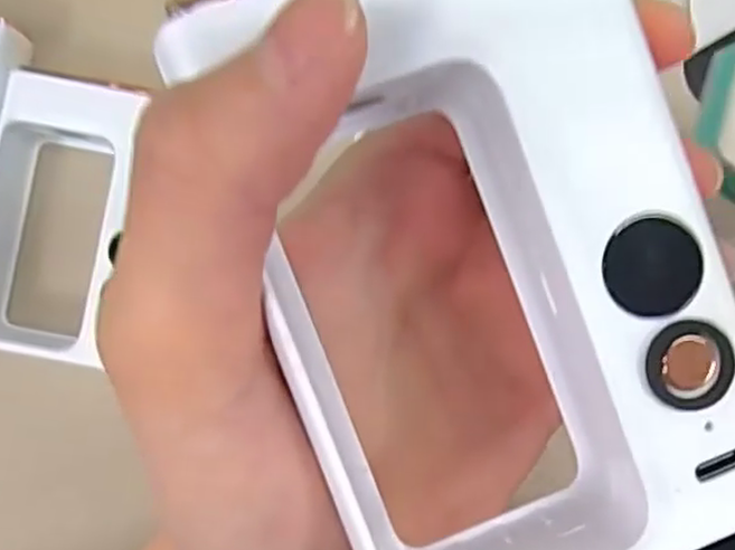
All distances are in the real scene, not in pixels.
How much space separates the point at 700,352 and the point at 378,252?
54mm

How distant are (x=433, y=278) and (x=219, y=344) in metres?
0.05

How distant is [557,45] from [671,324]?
4.2cm

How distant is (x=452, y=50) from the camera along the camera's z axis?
0.10 m

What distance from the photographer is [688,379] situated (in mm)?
105

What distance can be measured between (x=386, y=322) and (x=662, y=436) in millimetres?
52

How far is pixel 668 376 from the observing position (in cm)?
10.5

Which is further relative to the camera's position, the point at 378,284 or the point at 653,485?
the point at 378,284

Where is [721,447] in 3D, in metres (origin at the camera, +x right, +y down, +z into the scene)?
(0.050, 0.025, 0.106)

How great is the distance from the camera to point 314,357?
0.12m

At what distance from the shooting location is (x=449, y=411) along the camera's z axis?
0.14 metres

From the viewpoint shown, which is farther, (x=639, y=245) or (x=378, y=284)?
(x=378, y=284)

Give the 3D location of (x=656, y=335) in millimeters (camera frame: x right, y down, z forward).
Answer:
(40, 9, 105)

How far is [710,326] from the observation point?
4.13 inches

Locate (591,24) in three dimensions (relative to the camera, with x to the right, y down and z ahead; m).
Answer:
(0.030, -0.034, 0.103)

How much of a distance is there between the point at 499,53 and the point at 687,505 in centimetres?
6.8

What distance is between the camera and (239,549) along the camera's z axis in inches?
4.42

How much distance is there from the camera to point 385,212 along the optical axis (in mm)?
130

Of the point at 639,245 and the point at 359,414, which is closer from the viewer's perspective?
the point at 639,245

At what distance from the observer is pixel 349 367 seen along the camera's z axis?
132 mm
